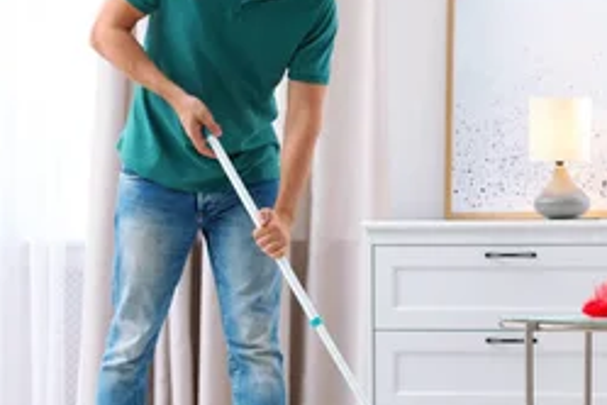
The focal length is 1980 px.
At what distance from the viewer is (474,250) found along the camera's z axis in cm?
457

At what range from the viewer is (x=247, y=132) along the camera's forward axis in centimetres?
422

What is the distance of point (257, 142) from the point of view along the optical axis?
167 inches

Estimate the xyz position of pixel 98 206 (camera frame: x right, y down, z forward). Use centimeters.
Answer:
(-52, 1, 502)

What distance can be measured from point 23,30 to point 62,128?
28 cm

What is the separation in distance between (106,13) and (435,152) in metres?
1.21

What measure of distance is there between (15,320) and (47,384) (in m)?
0.19

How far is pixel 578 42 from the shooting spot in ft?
16.2

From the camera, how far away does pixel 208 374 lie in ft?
16.0

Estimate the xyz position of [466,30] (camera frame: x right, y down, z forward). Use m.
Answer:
(0.42, -0.44, 5.06)

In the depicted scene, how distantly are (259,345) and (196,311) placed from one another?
2.26ft

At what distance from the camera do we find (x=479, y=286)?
4573 mm

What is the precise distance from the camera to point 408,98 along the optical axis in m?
5.11

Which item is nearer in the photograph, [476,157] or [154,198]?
[154,198]

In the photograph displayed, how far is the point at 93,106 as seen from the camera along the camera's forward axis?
5160mm

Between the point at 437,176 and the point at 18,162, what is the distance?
1108 mm

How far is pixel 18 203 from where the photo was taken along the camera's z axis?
5246 mm

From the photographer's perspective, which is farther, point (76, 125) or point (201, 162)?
point (76, 125)

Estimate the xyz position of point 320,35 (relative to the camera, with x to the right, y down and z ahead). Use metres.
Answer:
(0.04, -0.36, 4.23)

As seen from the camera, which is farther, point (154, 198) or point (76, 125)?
point (76, 125)

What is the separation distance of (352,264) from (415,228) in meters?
0.37
